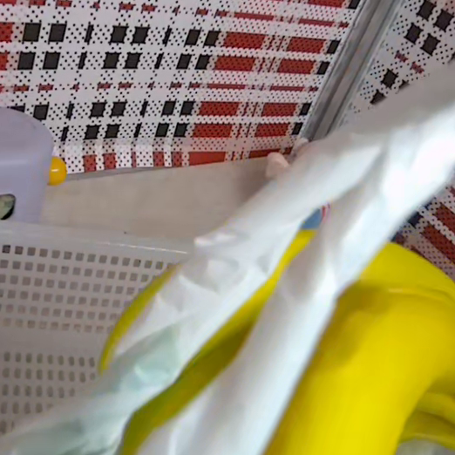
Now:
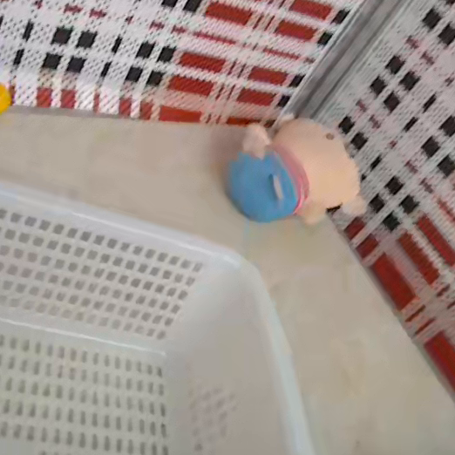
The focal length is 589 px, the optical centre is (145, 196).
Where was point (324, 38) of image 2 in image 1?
[323, 67]
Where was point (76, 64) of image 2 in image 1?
[112, 131]
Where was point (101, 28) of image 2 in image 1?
[129, 96]
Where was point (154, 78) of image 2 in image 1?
[180, 129]
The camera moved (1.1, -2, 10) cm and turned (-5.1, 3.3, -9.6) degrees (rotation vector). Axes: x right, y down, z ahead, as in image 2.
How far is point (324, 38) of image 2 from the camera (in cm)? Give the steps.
Match in image 1: (323, 67)
Lens distortion: small, but non-square pixels can throw off triangulation
Estimated depth ≈ 80.3 cm
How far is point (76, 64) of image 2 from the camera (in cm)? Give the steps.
Match in image 1: (112, 131)
Lens distortion: small, but non-square pixels can throw off triangulation
Estimated depth ≈ 68.1 cm
